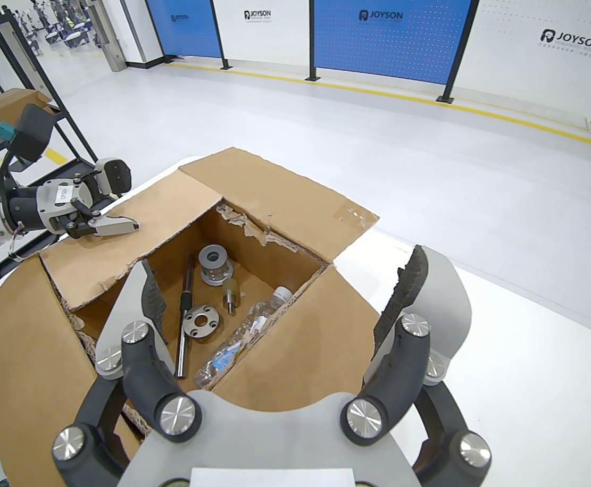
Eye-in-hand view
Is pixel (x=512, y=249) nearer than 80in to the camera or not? Yes
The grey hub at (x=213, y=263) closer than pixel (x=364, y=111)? Yes
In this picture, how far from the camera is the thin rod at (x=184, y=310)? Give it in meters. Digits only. 0.403
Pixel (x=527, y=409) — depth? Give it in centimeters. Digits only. 31.4
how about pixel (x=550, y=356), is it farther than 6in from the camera Yes
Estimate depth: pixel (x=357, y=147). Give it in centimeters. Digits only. 188.4
